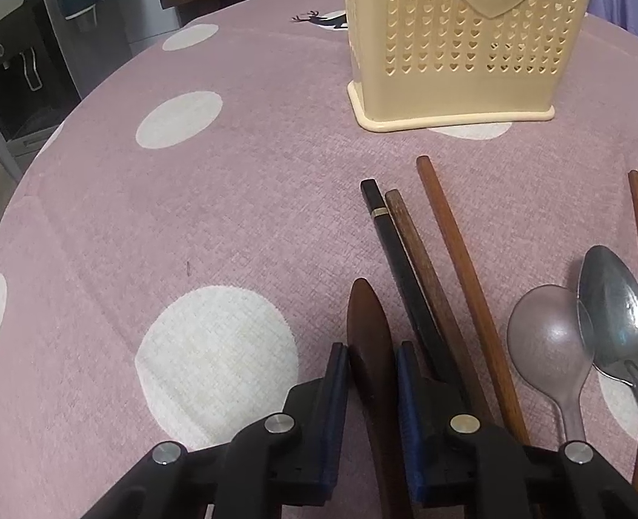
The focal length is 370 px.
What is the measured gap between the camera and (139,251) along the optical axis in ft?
0.57

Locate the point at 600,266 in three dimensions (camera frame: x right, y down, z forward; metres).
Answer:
(0.107, 0.003, 0.113)

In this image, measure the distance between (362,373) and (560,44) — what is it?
7.96 inches

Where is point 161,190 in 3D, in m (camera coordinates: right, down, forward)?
(-0.092, -0.039, 0.198)

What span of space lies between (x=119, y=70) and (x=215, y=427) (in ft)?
1.30

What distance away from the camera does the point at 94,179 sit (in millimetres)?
219

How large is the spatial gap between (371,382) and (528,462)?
0.06 m

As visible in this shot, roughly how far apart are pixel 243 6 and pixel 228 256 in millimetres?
406

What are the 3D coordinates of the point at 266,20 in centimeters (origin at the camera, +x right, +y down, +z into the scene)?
(-6.6, -25.9, 34.4)

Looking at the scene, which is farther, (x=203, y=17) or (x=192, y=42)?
(x=203, y=17)

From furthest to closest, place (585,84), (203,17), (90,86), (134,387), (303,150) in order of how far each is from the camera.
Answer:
(90,86)
(203,17)
(585,84)
(303,150)
(134,387)

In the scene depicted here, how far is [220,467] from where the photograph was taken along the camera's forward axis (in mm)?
71

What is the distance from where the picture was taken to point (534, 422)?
0.10 meters

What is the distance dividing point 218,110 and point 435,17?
6.20 inches

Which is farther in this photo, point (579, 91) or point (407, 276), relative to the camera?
point (579, 91)

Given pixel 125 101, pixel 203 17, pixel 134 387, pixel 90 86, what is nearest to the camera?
pixel 134 387

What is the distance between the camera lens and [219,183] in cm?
19.3

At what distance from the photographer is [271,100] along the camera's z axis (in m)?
0.24

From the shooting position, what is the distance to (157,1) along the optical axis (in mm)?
678

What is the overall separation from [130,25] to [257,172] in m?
0.90

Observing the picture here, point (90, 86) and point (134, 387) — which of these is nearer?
point (134, 387)

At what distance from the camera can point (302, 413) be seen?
0.287 ft

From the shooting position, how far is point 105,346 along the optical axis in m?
0.15
